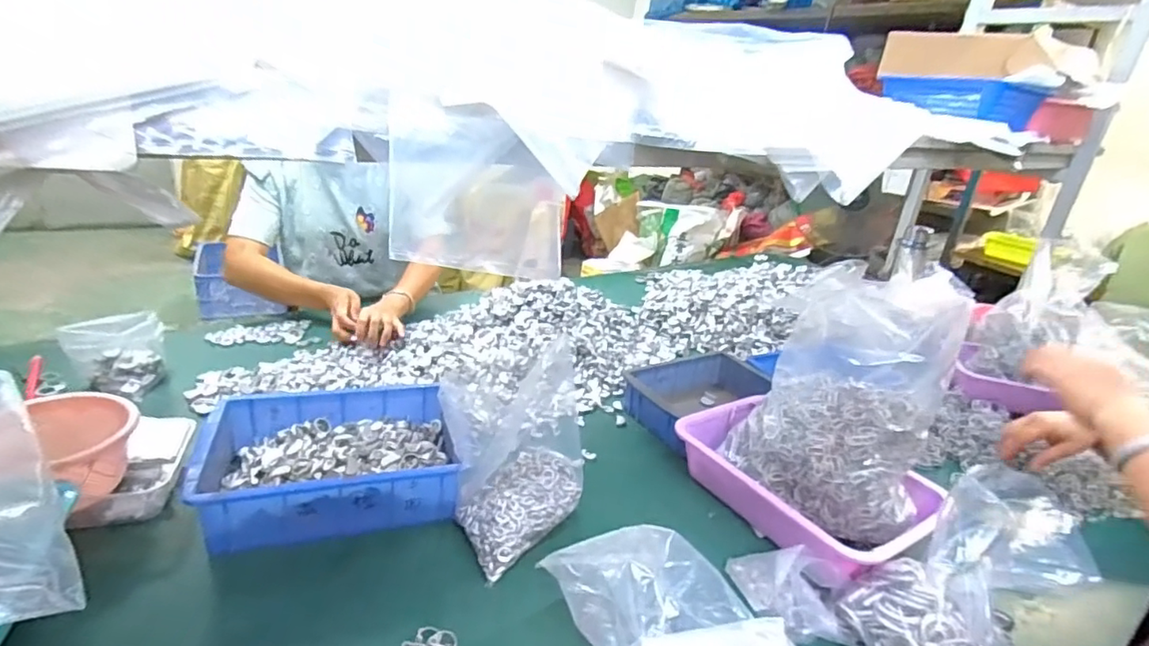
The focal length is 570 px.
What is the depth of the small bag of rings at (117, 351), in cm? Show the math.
Edges: (56, 338), (164, 338)
True size ≈ 16.4 cm
Apparent size = 164 - 56 = 108 px
Distance = focal length * true size / apparent size = 570 * 16.4 / 108 = 86.6 cm
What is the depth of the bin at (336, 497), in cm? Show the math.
Edges: (182, 500), (458, 465)
True size ≈ 35.1 cm
Apparent size = sqrt((458 - 182)^2 + (500 - 465)^2) = 278 px
Distance = focal length * true size / apparent size = 570 * 35.1 / 278 = 72.0 cm
